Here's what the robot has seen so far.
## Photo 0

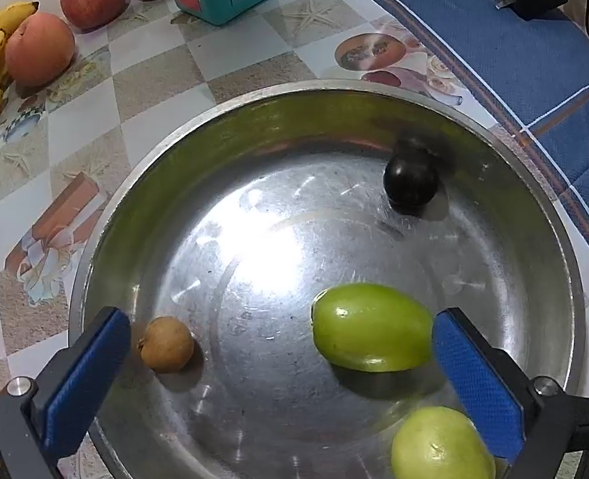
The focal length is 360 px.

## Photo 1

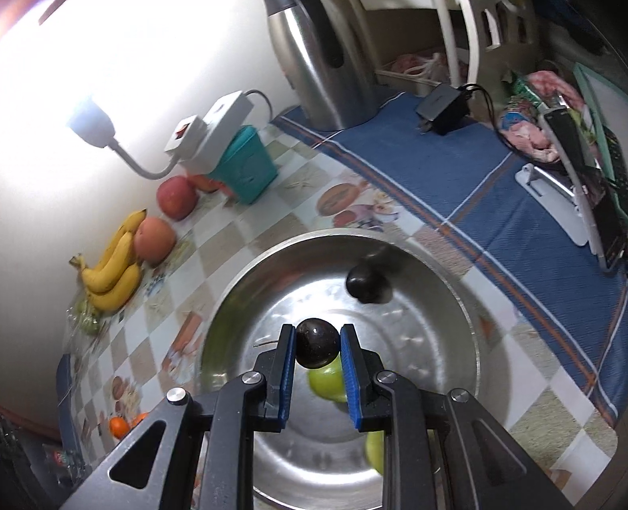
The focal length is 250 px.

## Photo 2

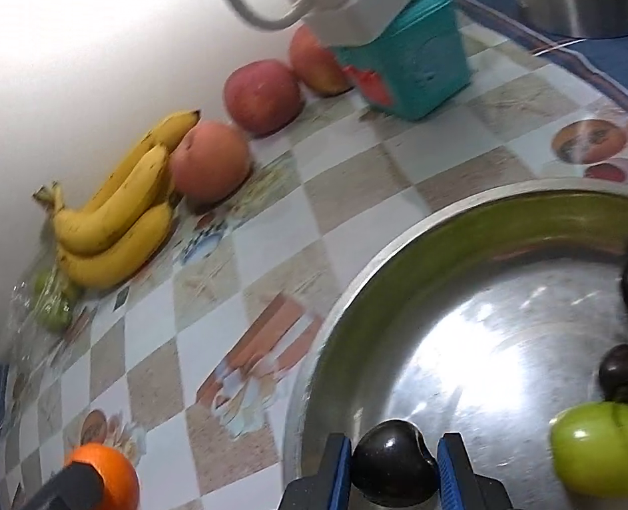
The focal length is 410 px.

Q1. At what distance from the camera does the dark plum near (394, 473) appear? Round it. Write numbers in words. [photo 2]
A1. Ten centimetres.

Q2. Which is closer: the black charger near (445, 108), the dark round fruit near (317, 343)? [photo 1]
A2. The dark round fruit.

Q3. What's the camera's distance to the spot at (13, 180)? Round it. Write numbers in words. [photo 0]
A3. Twenty-one centimetres.

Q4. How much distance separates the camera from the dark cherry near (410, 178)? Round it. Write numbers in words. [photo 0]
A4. Sixteen centimetres.

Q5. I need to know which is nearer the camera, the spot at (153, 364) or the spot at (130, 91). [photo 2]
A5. The spot at (153, 364).

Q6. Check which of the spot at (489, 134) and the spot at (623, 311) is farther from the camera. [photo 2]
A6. The spot at (489, 134).

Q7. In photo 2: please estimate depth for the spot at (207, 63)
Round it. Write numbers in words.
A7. Forty centimetres.

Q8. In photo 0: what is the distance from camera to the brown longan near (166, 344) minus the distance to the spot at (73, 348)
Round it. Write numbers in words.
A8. Six centimetres.

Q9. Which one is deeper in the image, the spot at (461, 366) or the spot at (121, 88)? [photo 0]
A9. The spot at (121, 88).

